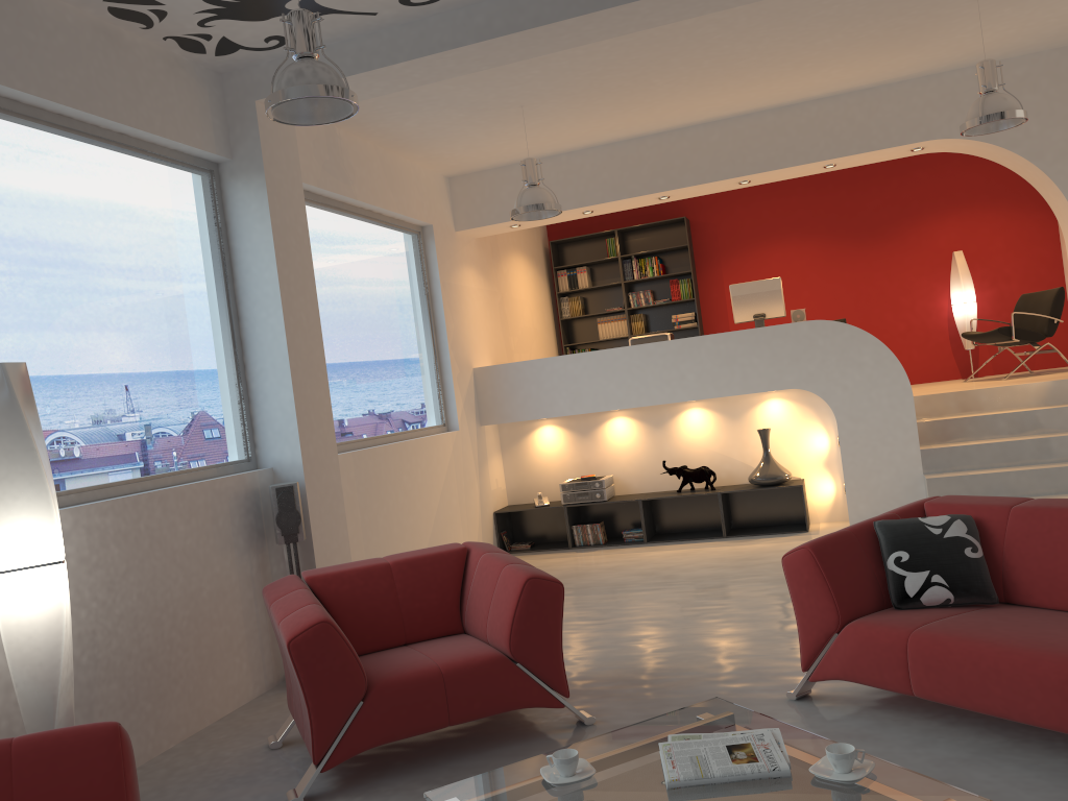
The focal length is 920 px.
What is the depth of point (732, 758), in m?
2.677
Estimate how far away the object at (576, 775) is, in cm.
273.4
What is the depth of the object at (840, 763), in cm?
252.6
